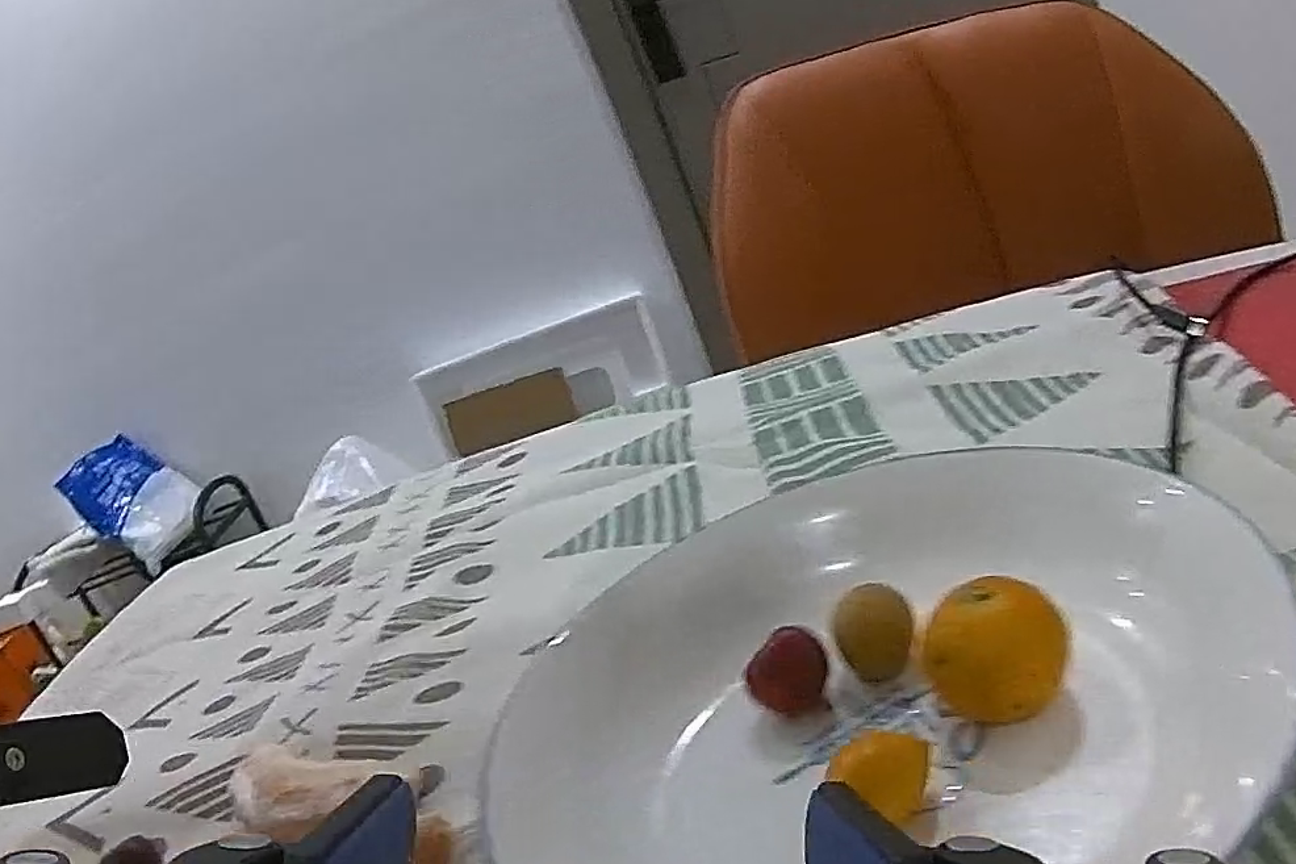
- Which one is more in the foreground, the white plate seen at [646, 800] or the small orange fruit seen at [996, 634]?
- the small orange fruit
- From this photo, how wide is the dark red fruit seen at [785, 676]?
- 0.9 in
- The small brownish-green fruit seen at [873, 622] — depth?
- 10.4 in
